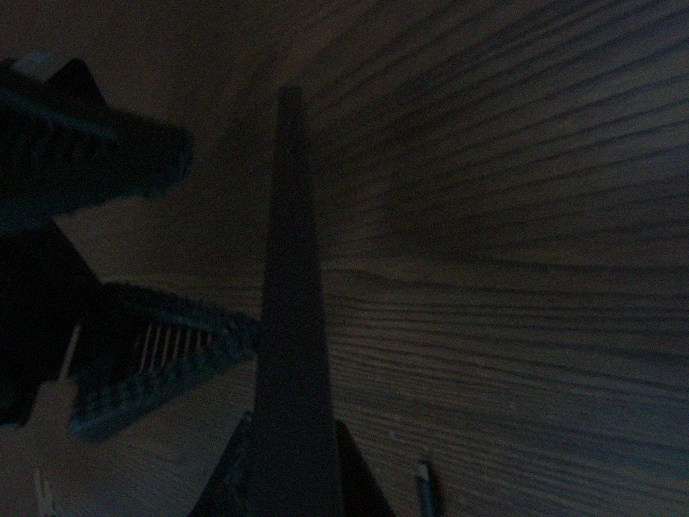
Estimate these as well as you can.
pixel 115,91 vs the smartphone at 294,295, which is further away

It's pixel 115,91.

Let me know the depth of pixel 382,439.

About 27.1 centimetres from the camera.

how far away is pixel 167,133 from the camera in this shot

Around 11.8 centimetres.

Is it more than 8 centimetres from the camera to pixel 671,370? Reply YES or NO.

YES

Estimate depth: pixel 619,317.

That's 18.7 centimetres.

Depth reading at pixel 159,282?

About 40.0 centimetres.

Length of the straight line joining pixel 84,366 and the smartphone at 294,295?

About 14.7 centimetres apart.

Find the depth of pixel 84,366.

It's about 19.1 centimetres away.

